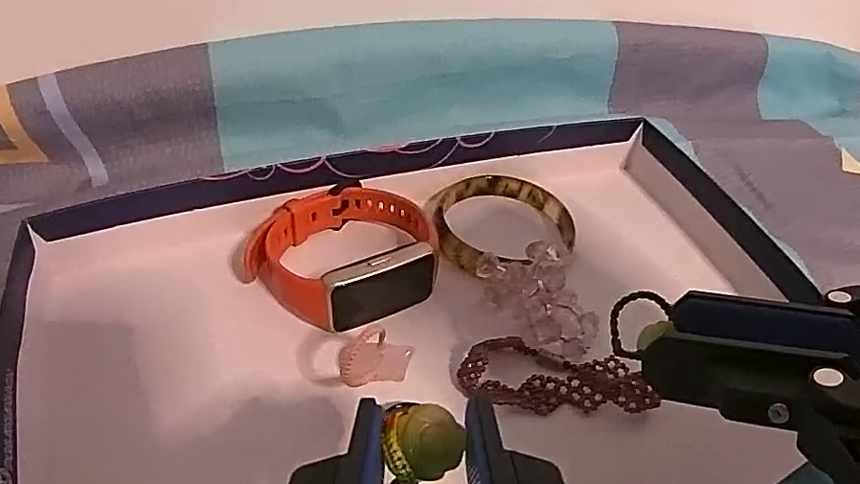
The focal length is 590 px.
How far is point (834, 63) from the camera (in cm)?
44.7
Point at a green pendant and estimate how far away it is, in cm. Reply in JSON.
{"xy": [428, 439], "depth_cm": 11.7}
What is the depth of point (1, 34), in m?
0.23
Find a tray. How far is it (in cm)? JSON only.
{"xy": [7, 375], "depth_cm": 15.3}
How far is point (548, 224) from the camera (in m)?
0.26
